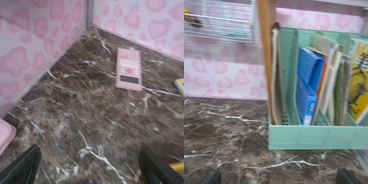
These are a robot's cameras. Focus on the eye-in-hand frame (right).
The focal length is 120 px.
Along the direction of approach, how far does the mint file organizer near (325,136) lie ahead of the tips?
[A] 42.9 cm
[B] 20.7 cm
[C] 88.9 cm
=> B
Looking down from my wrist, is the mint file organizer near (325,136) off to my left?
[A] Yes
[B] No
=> B
